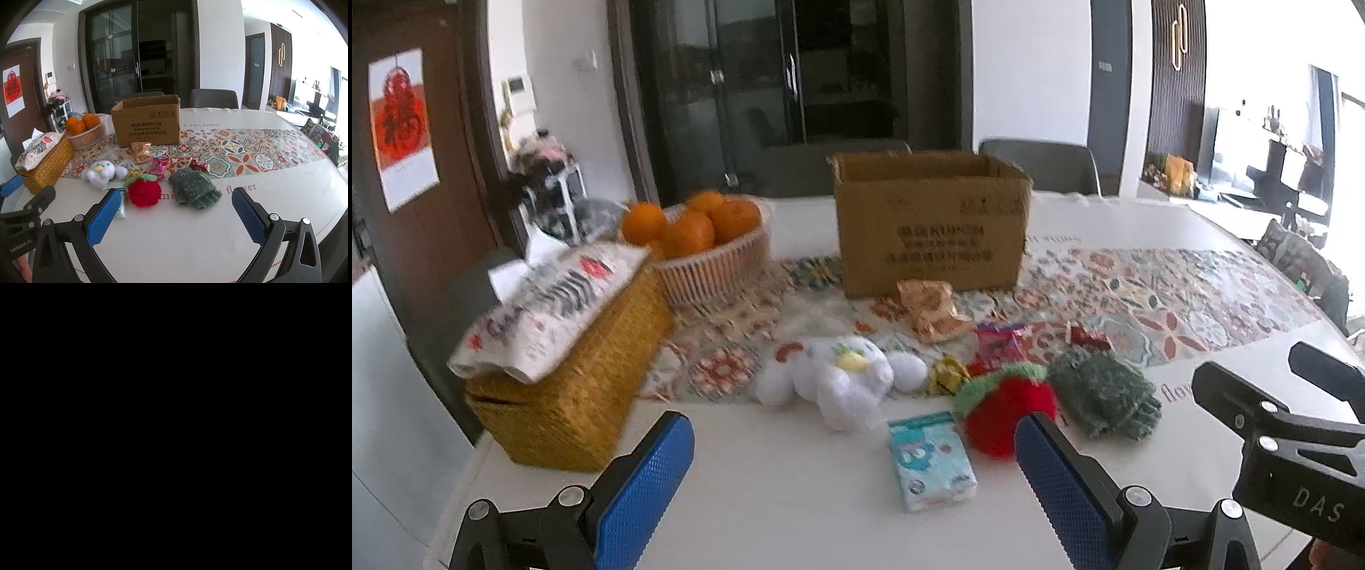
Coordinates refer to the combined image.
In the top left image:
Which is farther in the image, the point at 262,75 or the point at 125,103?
the point at 262,75

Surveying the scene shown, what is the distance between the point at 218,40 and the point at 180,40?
1.627 ft

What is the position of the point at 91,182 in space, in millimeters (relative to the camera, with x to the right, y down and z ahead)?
(-212, 82, 282)

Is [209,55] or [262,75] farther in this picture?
[262,75]

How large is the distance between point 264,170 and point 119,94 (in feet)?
5.93

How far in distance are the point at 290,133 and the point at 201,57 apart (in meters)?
1.25

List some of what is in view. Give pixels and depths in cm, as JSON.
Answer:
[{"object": "white plush toy", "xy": [102, 174], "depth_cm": 28.7}, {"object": "open cardboard box", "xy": [148, 124], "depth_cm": 42.7}, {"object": "patterned runner", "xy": [239, 150], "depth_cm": 44.0}, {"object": "red knitted strawberry", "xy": [144, 191], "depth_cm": 25.5}]

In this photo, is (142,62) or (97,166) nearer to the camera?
(97,166)

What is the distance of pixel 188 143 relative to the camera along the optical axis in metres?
0.49

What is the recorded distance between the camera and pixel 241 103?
158.2 centimetres

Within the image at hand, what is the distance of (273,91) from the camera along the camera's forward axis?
2104 millimetres

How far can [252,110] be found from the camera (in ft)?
2.65

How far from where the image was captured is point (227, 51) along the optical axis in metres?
1.20

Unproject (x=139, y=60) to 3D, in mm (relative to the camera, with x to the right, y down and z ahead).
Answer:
(-448, -1094, 1330)

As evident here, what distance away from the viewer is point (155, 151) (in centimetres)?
45.5

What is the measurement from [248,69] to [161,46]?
2.77 m

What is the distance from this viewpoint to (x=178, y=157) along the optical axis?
1.389 feet

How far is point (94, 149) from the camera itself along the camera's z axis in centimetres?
48.1
